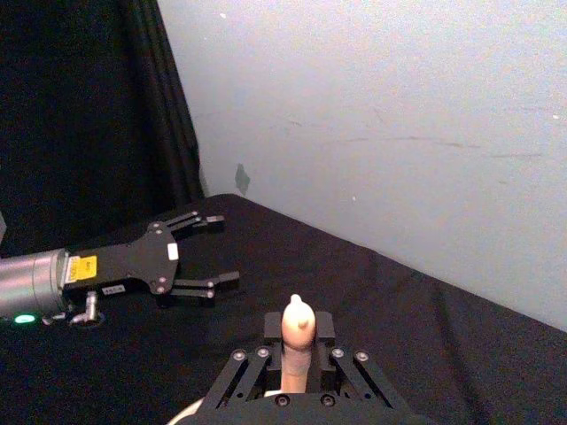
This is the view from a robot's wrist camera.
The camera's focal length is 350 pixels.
The surface at (113, 394) appears at a camera distance of 34.2 centimeters.
The straight-line distance between the surface at (128, 94) and the surface at (113, 394) is 72.5 centimeters.
The estimated depth of the surface at (55, 57) from the camera is 74.3 centimeters.
From where the picture was taken, the surface at (268, 157) is about 67.0 centimeters away.
The estimated depth of the surface at (483, 19) from the camera is 31.3 centimeters.
The camera sees the surface at (228, 96) at a depth of 71.1 centimeters.
